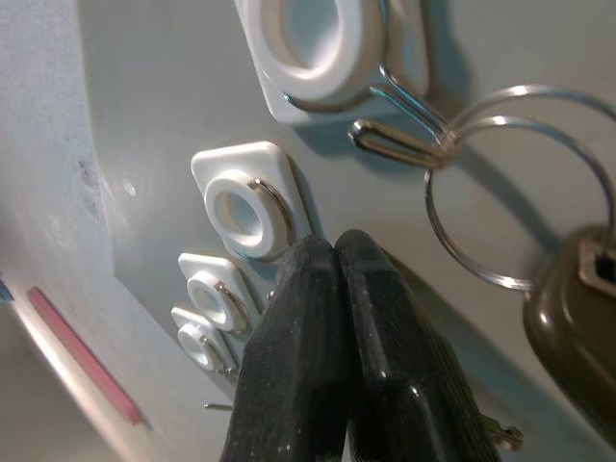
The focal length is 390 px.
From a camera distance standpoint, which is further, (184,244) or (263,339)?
(184,244)

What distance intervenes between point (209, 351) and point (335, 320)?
0.168 meters

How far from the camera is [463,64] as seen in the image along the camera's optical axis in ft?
0.231

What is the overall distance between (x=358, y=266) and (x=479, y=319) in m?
0.039

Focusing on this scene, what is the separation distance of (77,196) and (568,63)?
0.937 feet

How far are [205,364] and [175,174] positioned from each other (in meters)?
0.123

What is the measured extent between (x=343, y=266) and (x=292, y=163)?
1.53 inches

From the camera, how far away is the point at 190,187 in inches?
5.68

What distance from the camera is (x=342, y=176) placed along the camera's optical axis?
0.098m

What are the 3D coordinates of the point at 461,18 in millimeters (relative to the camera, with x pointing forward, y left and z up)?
(66, -26, 35)

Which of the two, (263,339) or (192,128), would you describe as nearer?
(263,339)

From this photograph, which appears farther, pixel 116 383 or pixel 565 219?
pixel 116 383

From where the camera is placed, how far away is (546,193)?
2.77 inches

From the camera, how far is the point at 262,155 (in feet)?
0.348

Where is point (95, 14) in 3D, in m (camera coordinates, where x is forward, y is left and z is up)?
(0.135, 0.074, 0.073)

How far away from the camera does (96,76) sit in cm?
15.7

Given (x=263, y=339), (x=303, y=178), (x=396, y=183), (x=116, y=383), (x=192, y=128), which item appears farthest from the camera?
(x=116, y=383)

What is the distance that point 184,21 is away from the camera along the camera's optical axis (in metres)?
0.104

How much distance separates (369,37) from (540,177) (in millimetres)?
39

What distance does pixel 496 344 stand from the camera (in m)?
0.093

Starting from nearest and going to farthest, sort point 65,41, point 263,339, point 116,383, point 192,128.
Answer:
point 263,339
point 192,128
point 65,41
point 116,383

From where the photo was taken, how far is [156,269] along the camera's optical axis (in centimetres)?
22.1

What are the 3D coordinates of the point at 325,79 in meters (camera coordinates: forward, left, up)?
(0.070, -0.003, 0.026)
